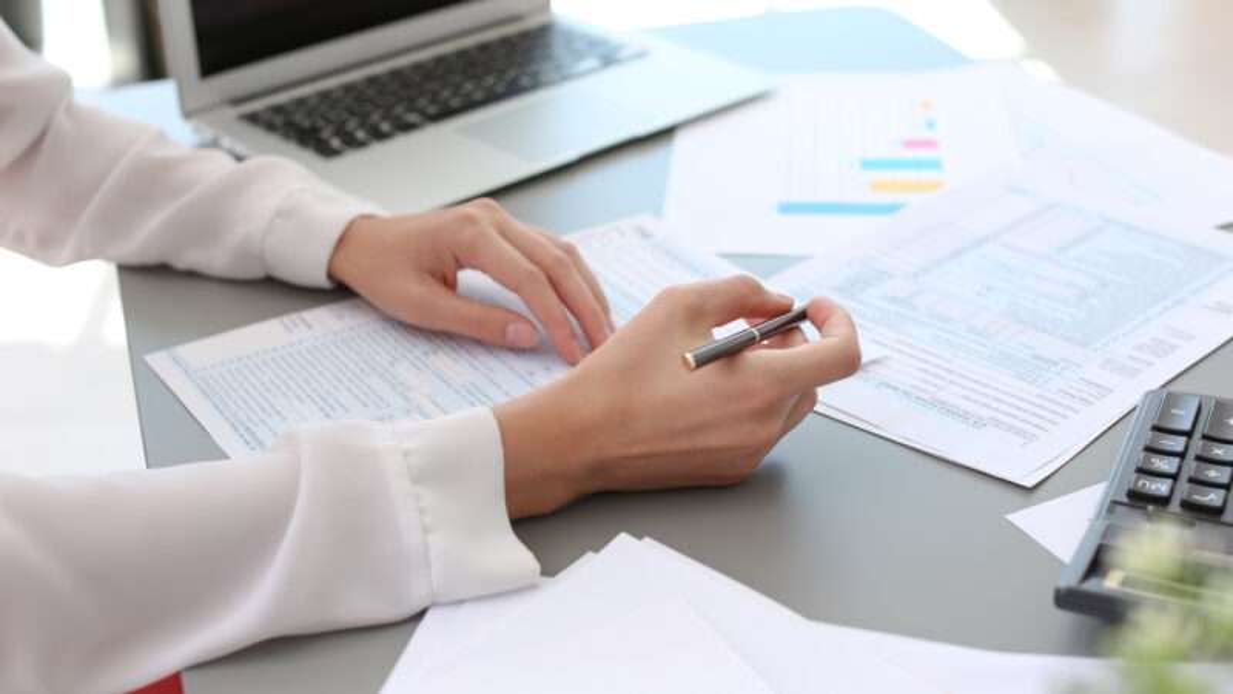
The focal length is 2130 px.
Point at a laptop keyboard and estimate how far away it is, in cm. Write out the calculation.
Position in the image: (436, 88)
Endpoints: (245, 119), (640, 51)
Size in pixels = sqrt((640 - 245)^2 + (119 - 51)^2) = 401 px
Physical size ≈ 22.7 cm
Distance = focal length * physical size / size in pixels = 2130 * 22.7 / 401 = 120.6 cm
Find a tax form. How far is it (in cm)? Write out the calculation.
Position in the image: (396, 352)
Endpoints: (188, 407), (729, 264)
Size in pixels = sqrt((729 - 188)^2 + (407 - 264)^2) = 560 px
Physical size ≈ 25.1 cm
Distance = focal length * physical size / size in pixels = 2130 * 25.1 / 560 = 95.5 cm
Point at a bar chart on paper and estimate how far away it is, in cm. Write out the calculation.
Position in the image: (831, 159)
Endpoints: (665, 205), (1004, 113)
Size in pixels = sqrt((1004 - 665)^2 + (205 - 113)^2) = 351 px
Physical size ≈ 18.9 cm
Distance = focal length * physical size / size in pixels = 2130 * 18.9 / 351 = 114.7 cm
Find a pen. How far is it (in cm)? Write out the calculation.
Position in the image: (742, 340)
Endpoints: (685, 363), (805, 313)
Size in pixels = sqrt((805 - 685)^2 + (363 - 313)^2) = 130 px
Physical size ≈ 5.3 cm
Distance = focal length * physical size / size in pixels = 2130 * 5.3 / 130 = 86.8 cm
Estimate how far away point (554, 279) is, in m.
0.966
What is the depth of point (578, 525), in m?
0.853
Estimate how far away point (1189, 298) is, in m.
0.982
